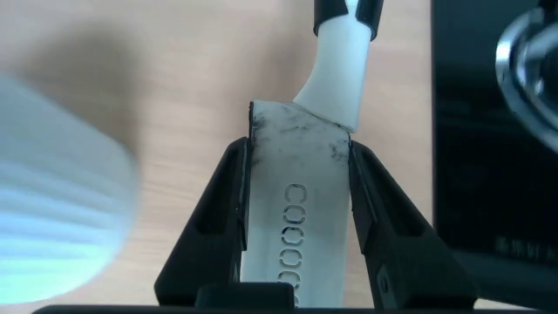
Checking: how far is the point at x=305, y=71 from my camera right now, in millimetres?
Roughly 365mm.
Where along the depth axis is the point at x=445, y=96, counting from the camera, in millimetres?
Around 332mm.
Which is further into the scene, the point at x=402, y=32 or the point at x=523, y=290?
That's the point at x=402, y=32.
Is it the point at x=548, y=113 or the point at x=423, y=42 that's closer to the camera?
It looks like the point at x=548, y=113 is nearer.
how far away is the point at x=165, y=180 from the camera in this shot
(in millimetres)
I'd estimate 308mm.
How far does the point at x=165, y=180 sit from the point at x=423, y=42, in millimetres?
I get 370mm.
